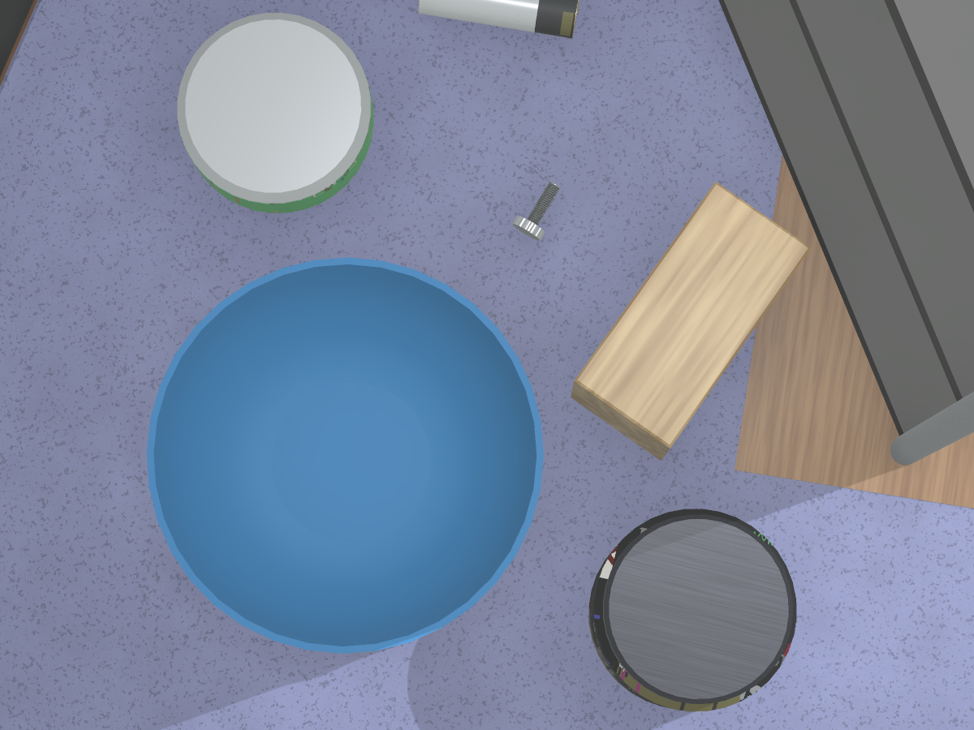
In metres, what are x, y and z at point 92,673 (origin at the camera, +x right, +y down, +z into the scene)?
(-0.174, 0.136, 1.246)

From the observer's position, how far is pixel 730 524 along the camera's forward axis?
3.753 ft

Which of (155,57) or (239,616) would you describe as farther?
(155,57)

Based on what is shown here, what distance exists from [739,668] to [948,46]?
12.26 inches

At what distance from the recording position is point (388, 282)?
1.22 m

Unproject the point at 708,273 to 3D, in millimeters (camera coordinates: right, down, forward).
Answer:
(93, -38, 1188)

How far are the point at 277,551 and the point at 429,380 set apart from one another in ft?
0.33

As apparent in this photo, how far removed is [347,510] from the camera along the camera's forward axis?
4.097 ft

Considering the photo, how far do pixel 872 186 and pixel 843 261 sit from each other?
16.0 centimetres

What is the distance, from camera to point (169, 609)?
124.9 cm

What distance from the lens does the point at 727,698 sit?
113.8 centimetres

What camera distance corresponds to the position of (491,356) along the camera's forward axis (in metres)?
1.22

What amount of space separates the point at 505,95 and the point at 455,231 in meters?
0.07

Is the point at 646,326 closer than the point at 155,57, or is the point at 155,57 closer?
the point at 646,326

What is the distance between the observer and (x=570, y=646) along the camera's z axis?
1246 millimetres

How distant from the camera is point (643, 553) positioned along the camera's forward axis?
3.748ft

